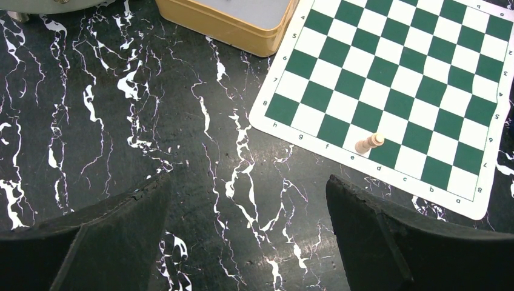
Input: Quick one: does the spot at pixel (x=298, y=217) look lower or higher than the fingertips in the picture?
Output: The spot at pixel (x=298, y=217) is lower in the picture.
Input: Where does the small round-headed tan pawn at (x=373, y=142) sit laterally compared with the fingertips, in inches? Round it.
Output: It comes to 6 inches right.
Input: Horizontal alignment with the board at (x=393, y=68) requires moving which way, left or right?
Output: Right, no doubt.
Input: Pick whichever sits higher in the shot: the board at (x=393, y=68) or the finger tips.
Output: The board at (x=393, y=68) is higher in the shot.
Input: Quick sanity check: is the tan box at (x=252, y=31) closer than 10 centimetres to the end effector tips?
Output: No
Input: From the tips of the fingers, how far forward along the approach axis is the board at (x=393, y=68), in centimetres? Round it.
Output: Roughly 25 centimetres ahead of the tips.
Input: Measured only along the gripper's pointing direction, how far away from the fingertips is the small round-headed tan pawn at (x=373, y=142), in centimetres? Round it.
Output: Looks like 12 centimetres.
